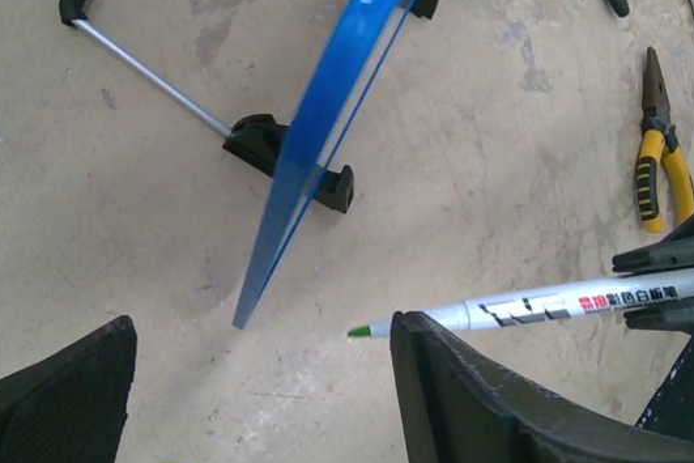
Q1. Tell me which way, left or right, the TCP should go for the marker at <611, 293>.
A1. right

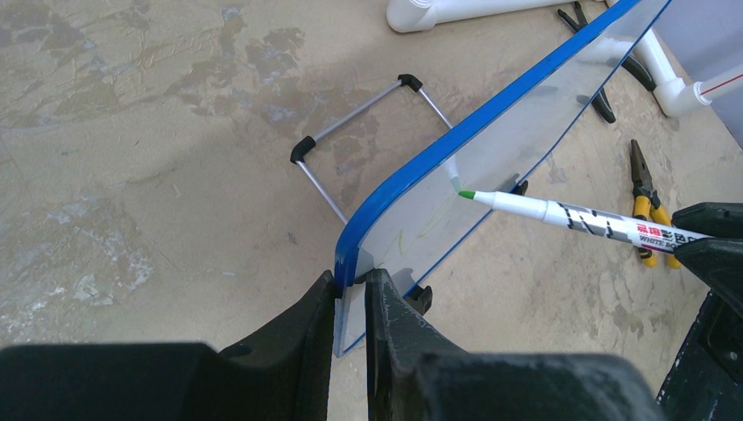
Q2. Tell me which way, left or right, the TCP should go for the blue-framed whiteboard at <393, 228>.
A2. right

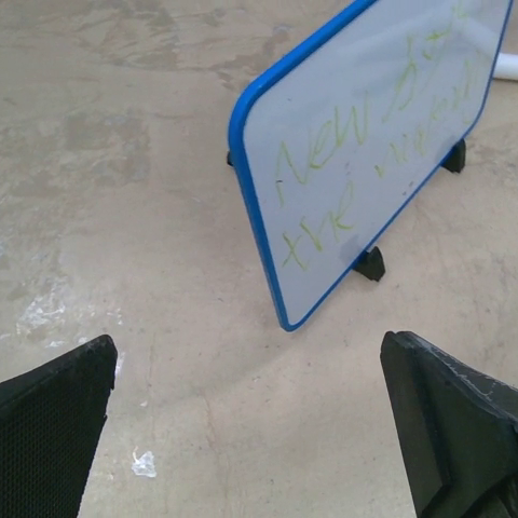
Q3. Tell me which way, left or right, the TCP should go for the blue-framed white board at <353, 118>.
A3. right

